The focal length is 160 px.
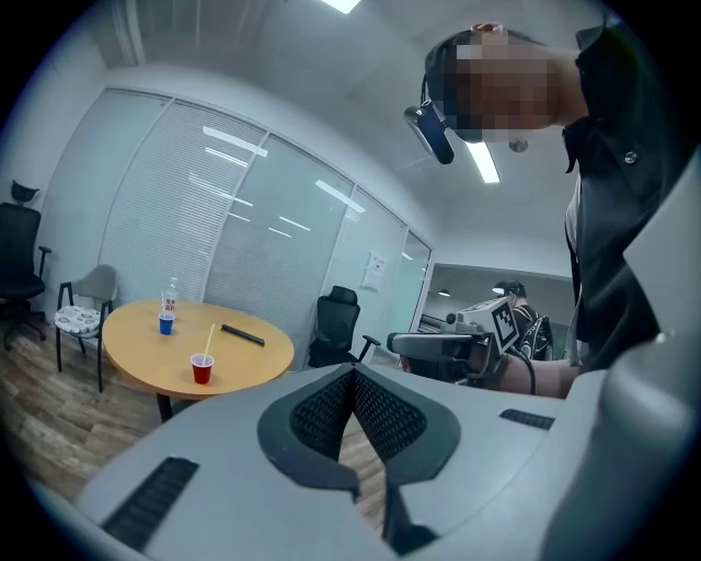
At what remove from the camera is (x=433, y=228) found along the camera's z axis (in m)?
3.01

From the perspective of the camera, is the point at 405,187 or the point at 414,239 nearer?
the point at 405,187

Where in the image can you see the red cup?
(203,371)

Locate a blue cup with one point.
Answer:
(165,323)

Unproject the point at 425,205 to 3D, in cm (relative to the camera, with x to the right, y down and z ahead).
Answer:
(139.3, -137.5, 277.8)

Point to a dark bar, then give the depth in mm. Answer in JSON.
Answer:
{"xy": [242, 334], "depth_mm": 779}

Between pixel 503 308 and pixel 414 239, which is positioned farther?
pixel 414 239

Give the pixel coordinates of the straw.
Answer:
(209,339)

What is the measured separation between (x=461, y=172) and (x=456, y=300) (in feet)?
11.71

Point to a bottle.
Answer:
(170,297)

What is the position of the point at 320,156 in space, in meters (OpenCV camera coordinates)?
(-0.330, -1.337, 1.536)

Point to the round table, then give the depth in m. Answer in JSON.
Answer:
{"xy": [253, 363], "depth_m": 0.608}

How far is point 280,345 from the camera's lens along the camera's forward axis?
0.88 m

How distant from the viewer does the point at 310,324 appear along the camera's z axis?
5.785ft

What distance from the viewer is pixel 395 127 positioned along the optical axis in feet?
5.48

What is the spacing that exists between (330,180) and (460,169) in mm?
2031

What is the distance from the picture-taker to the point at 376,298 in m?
2.31

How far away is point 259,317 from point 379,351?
203.7cm

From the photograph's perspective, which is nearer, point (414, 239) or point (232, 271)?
point (232, 271)

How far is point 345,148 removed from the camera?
171.9 cm

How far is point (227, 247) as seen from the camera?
120.6 cm

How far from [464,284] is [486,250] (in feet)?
7.37

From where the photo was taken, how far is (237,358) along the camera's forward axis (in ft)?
1.92
